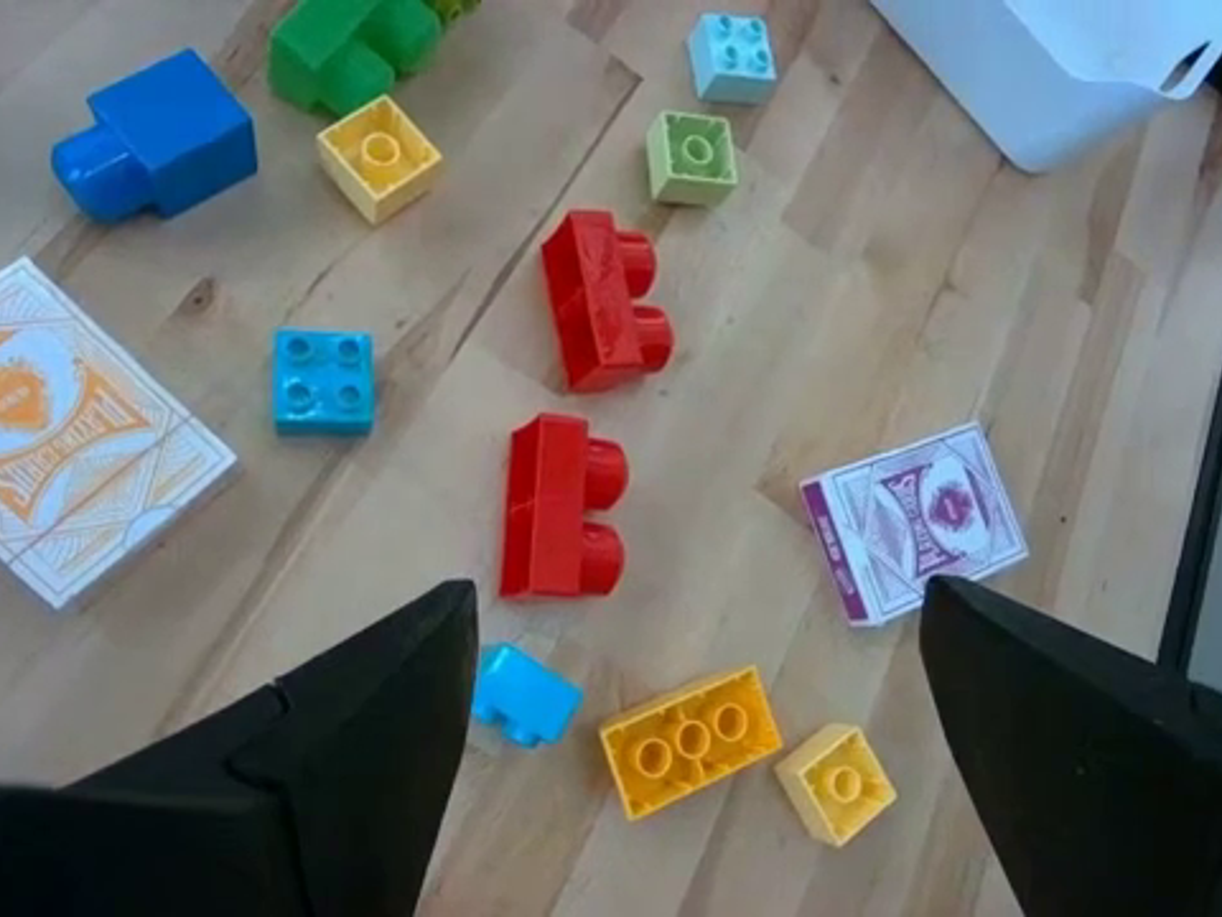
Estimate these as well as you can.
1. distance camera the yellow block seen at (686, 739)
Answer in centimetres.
30.0cm from the camera.
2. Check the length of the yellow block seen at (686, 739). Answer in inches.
About 2.5in, I think.
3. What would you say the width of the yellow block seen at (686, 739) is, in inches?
I'd estimate 1.3in.
